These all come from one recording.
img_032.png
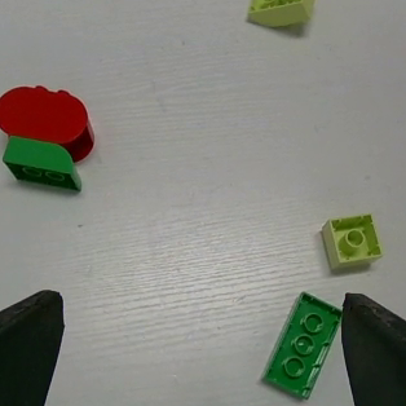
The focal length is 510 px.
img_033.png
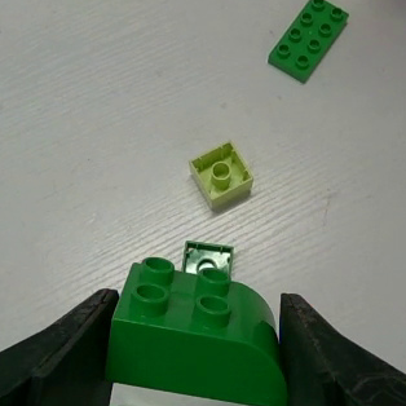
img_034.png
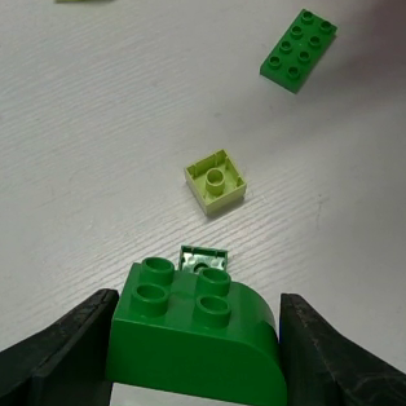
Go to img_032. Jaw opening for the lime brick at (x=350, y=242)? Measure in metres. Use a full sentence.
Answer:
The lime brick at (x=350, y=242) measures 0.04 metres across.
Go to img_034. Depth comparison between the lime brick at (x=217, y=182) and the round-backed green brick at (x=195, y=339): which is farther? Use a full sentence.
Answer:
Measured from the camera, the farther of the lime brick at (x=217, y=182) and the round-backed green brick at (x=195, y=339) is the lime brick.
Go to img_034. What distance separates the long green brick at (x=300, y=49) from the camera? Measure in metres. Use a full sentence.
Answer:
Along the camera's viewing axis, the long green brick at (x=300, y=49) is 0.39 metres out.
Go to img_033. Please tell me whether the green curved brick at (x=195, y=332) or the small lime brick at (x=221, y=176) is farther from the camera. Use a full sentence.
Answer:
Between the green curved brick at (x=195, y=332) and the small lime brick at (x=221, y=176), the greater distance from the camera belongs to the small lime brick.
